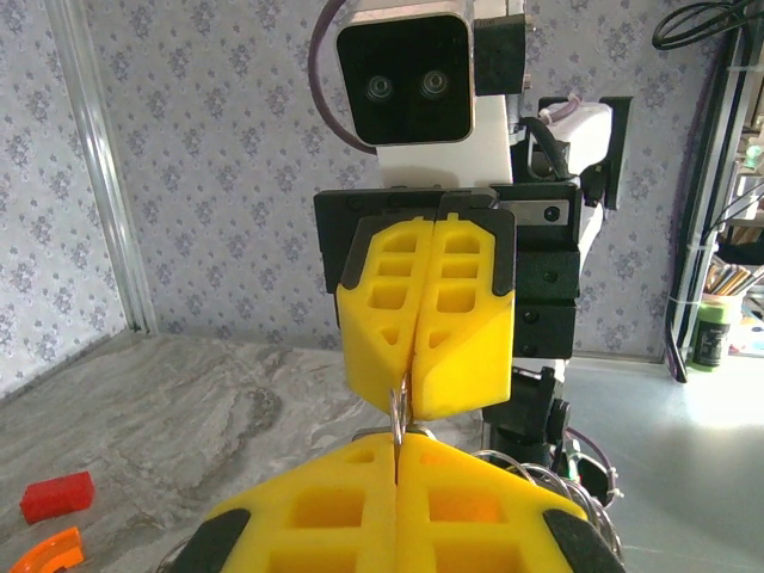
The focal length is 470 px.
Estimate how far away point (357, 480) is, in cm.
7.2
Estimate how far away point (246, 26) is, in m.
0.748
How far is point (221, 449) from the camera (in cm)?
60.6
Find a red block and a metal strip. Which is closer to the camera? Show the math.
Red block: at (62, 496), depth ≈ 50.6 cm
Metal strip: at (67, 18), depth ≈ 77.8 cm
Compare the depths: 50.6 < 77.8
Answer: red block
